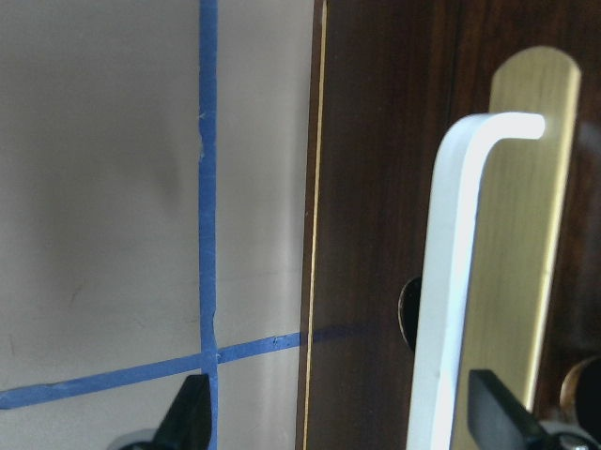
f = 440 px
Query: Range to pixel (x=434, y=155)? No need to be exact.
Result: Around 18 centimeters.
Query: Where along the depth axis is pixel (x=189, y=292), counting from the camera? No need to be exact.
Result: Around 26 centimeters.
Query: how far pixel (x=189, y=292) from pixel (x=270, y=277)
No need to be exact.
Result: Around 5 centimeters.
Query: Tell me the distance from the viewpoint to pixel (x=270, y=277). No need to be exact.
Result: Around 28 centimeters.
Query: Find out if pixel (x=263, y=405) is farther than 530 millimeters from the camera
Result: No.
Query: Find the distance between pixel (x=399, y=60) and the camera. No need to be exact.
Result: Around 20 centimeters.
